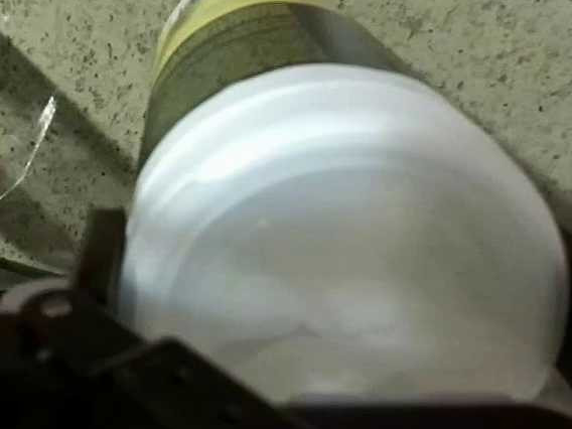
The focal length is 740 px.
depth at point 7,183 ... 0.396 m
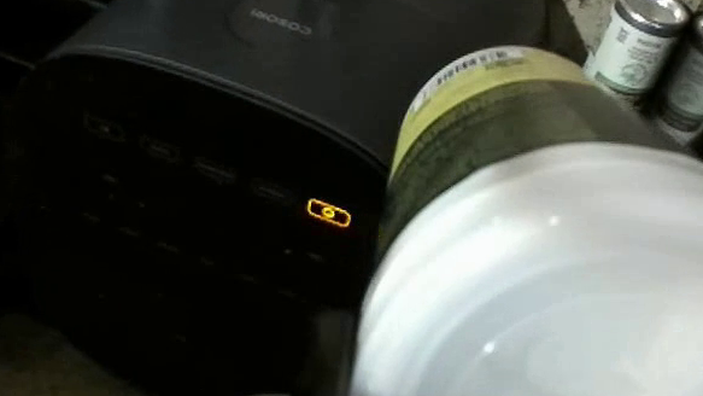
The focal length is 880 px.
depth at the green bottle near 610,336 ... 0.123 m
